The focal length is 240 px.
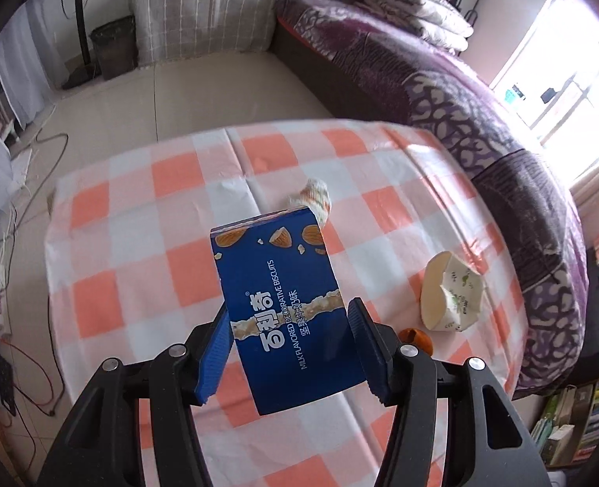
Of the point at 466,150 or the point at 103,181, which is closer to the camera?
the point at 103,181

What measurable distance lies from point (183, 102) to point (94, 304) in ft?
2.511

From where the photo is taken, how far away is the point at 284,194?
9.91 inches

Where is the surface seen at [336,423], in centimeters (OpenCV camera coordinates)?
(3.4, 15.9, 16.9)

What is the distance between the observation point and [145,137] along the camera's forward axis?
56.1 cm

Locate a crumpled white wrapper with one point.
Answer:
(318, 196)

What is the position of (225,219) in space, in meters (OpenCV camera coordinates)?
(-0.071, -0.023, 0.223)

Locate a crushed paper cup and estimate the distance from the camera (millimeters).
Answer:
(451,294), 221 millimeters

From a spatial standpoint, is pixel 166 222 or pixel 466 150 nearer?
pixel 166 222

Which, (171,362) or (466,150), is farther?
(466,150)

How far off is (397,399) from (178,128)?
778mm

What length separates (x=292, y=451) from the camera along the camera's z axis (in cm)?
15.0

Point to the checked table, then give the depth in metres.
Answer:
(141, 204), 0.206 metres

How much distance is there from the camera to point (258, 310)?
0.344ft

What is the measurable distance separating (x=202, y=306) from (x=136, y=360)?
3.11 inches

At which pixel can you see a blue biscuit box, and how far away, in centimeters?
(286,303), 10.7 centimeters

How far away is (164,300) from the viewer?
0.587 feet

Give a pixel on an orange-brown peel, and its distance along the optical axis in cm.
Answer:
(416, 337), 19.6 cm

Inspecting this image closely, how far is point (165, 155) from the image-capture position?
9.28 inches

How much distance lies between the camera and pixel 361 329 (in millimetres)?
94

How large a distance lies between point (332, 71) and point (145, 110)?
64.2cm

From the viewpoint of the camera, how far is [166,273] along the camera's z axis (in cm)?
18.8
